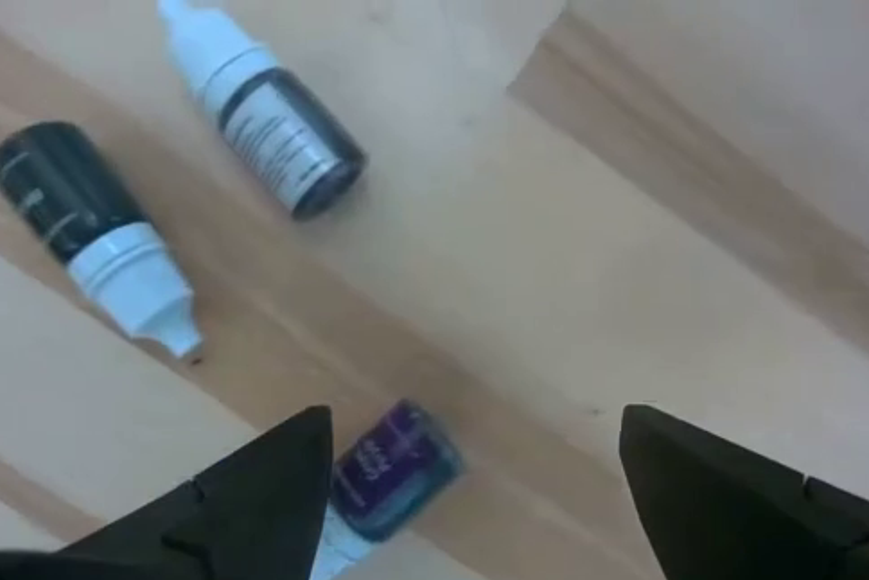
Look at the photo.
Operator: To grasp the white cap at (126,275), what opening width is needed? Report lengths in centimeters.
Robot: 1.5
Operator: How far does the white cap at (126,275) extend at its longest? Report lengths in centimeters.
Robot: 2.6
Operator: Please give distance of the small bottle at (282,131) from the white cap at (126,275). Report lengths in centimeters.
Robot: 3.9
